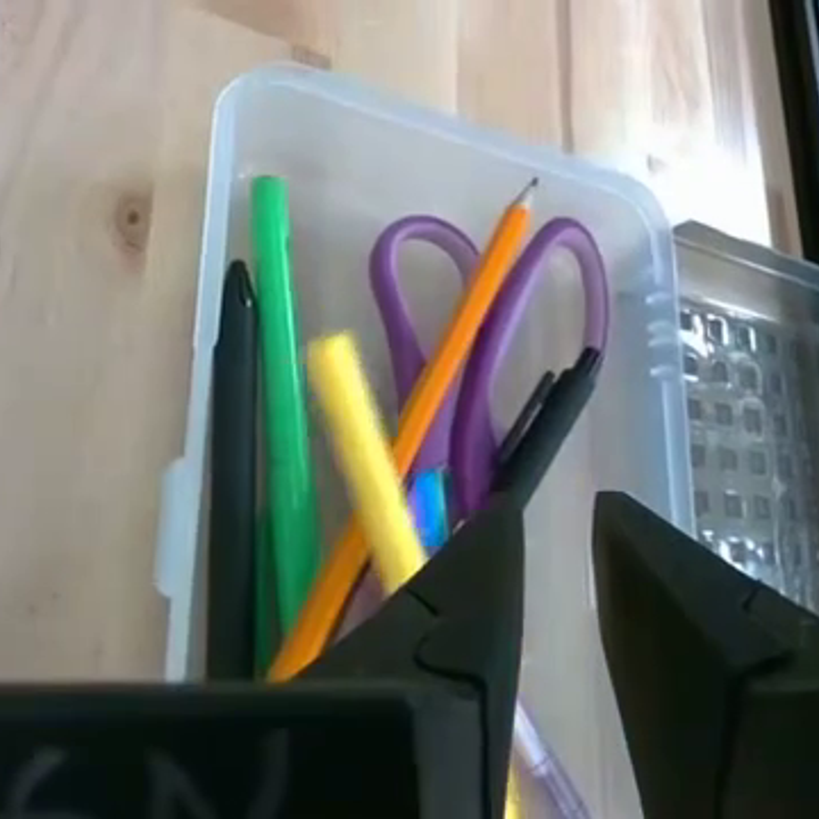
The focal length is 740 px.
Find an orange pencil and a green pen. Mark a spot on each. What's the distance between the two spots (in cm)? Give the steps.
Orange pencil: pixel (321, 610), depth ≈ 16.0 cm
Green pen: pixel (292, 524), depth ≈ 16.7 cm
Difference across the image ≈ 1.9 cm
Depth difference = 16.7 − 16.0 = 0.7 cm
Straight-line distance = √(difference across the image² + depth difference²) = √(1.9² + 0.7²) = 2.0 cm
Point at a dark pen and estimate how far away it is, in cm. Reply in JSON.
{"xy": [237, 344], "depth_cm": 16.3}
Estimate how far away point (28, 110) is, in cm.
17.2
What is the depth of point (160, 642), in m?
0.162
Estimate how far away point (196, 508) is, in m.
0.141
